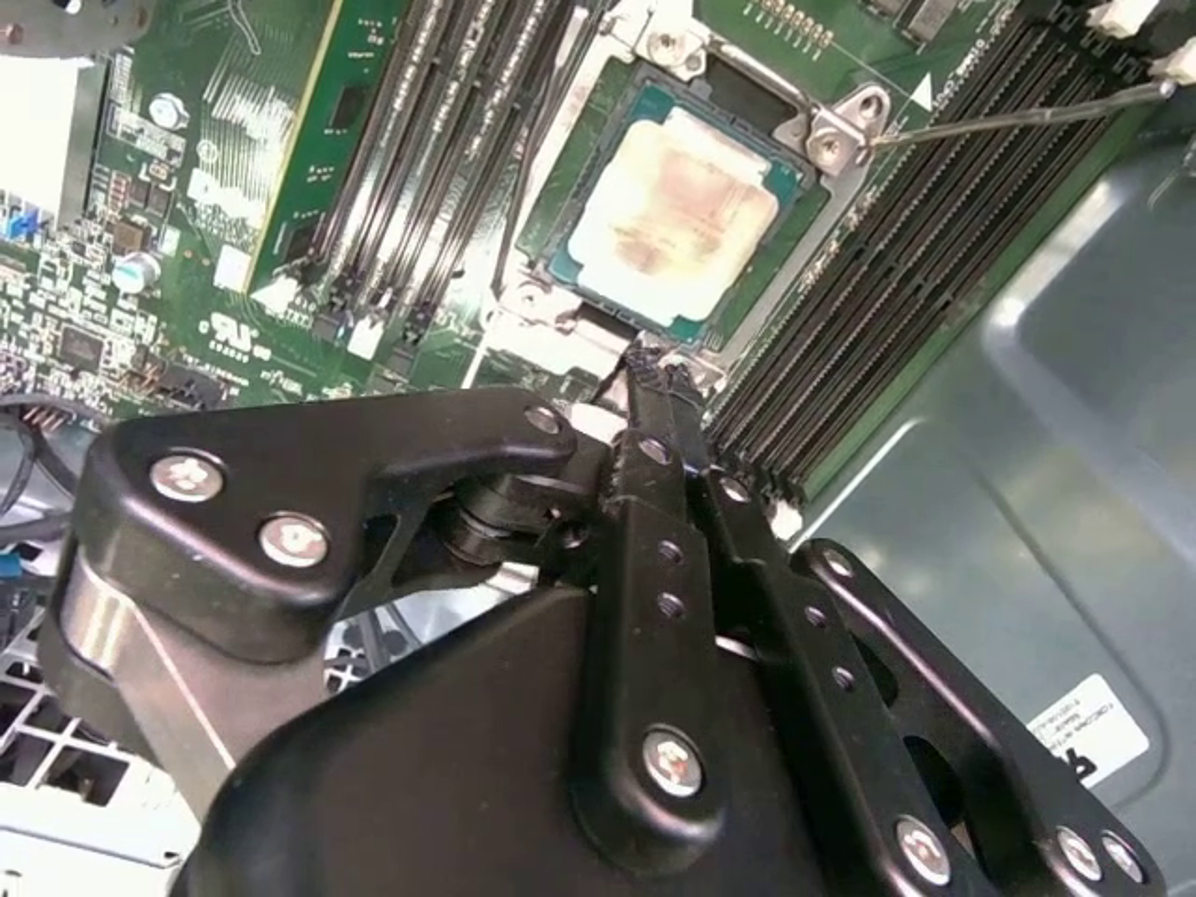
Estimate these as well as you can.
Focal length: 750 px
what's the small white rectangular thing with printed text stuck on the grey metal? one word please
label
For a 2 centimetres opening, is the cpu located at (668, 210) narrow enough? (Y/N)
N.
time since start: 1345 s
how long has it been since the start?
1345 s
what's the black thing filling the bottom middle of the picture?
a robot gripper
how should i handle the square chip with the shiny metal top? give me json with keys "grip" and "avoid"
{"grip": "hold it gently by its edges", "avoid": "touching the contacts underneath or forcing it while it's clamped"}
